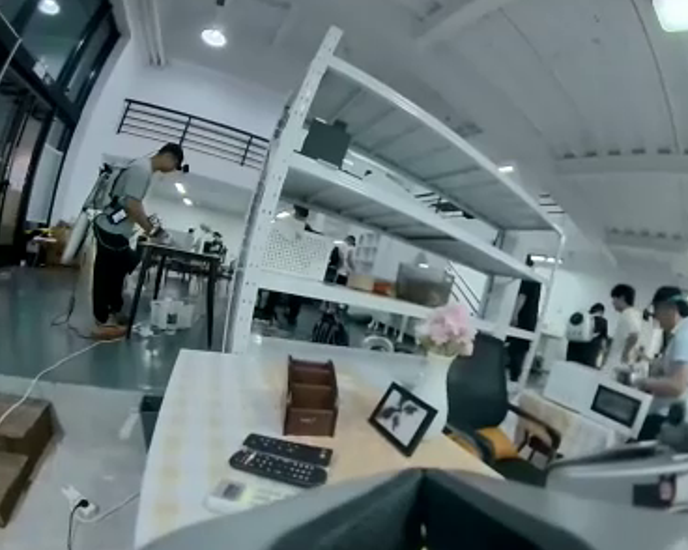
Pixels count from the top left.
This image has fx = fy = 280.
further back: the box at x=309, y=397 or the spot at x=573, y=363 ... the spot at x=573, y=363
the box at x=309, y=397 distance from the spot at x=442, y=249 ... 1.507 m
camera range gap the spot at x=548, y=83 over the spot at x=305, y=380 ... 1.045 m
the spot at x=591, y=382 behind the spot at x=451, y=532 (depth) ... 1.039 m
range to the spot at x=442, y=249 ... 1.806 m
